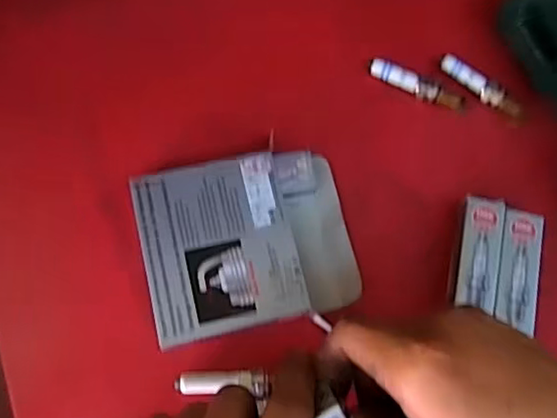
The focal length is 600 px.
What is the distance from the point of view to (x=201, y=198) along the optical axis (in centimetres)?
36.4

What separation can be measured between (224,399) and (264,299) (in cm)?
8.1

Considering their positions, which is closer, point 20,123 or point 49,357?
point 49,357

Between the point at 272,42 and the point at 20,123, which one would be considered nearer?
the point at 20,123

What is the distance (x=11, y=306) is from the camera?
0.361 m

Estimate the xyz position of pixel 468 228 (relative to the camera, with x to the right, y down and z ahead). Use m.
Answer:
(0.118, 0.012, 0.369)

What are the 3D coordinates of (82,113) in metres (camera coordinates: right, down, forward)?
(-0.131, -0.064, 0.406)

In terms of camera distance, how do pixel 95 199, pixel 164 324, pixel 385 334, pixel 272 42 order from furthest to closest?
pixel 272 42 > pixel 95 199 > pixel 164 324 > pixel 385 334

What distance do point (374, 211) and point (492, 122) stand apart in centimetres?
10.6

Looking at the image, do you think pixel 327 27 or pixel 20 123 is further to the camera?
pixel 327 27

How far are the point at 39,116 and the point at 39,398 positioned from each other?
178mm

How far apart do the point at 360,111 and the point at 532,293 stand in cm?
16.4

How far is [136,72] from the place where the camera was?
418mm

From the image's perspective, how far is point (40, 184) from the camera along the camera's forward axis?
387mm

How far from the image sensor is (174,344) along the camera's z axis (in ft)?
1.114

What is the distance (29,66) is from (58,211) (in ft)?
0.330

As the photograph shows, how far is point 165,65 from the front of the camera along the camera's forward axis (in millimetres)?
423

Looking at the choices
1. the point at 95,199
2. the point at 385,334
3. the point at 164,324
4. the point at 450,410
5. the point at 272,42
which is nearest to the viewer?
the point at 450,410

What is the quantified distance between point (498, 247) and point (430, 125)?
98 millimetres

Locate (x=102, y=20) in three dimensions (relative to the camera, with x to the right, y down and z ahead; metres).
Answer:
(-0.123, -0.132, 0.424)

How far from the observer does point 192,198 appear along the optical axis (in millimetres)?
364

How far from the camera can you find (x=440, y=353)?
22.9 centimetres

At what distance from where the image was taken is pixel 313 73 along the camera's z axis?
429 mm
